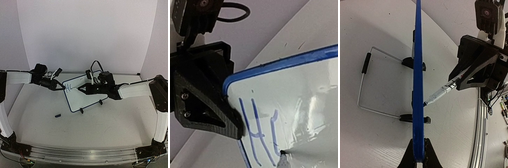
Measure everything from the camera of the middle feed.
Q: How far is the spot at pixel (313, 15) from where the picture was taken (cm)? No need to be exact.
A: 55
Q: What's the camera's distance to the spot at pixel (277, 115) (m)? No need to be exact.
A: 0.14
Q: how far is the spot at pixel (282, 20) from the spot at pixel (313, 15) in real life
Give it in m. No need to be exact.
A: 0.13
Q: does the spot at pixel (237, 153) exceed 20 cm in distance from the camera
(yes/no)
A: Yes.
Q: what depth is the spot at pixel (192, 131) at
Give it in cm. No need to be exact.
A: 64
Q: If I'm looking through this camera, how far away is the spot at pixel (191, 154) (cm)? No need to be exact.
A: 54
